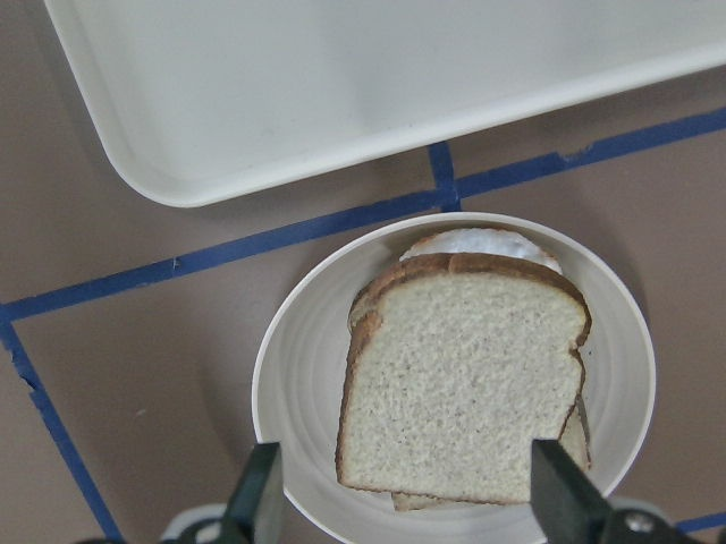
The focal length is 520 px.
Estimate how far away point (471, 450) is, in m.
0.25
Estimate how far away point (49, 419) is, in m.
0.29
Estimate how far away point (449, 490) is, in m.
0.26
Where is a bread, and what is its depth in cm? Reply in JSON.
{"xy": [465, 371], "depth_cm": 23.3}
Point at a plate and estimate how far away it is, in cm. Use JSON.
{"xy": [298, 379], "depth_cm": 27.0}
